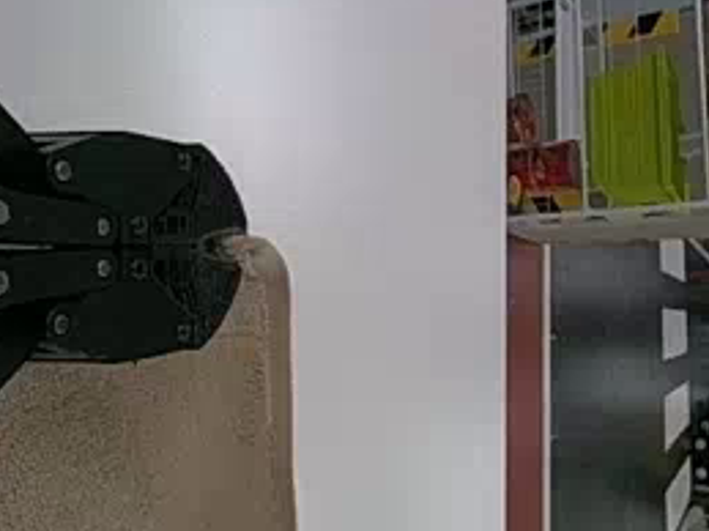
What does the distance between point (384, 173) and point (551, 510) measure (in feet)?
9.91

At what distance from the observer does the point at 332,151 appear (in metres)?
0.36

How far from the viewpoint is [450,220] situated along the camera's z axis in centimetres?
47.8

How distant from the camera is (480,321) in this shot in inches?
20.27

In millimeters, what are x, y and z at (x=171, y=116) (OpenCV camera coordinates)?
(-80, -66, 274)

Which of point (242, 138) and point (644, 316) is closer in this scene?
point (242, 138)

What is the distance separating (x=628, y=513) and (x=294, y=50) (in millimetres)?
4872

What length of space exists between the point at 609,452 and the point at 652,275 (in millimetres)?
2272

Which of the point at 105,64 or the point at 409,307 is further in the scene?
the point at 409,307

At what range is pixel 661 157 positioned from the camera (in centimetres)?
126.1

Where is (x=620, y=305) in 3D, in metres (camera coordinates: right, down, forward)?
(2.021, 0.307, 4.287)

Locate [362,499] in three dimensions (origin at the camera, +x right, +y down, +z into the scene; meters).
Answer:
(0.006, 0.146, 0.377)

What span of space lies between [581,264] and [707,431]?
5759 mm

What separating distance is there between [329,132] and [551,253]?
291.2 centimetres

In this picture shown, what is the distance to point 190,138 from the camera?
281 mm

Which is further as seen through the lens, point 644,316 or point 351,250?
point 644,316

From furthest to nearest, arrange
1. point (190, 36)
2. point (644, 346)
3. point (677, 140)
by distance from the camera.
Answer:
point (644, 346)
point (677, 140)
point (190, 36)

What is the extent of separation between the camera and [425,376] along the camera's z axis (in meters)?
0.44

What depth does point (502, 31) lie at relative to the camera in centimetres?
57.2

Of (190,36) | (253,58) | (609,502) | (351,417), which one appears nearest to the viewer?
(190,36)

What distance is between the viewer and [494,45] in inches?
21.96

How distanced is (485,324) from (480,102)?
0.662 feet

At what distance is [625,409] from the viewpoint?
4.31 metres
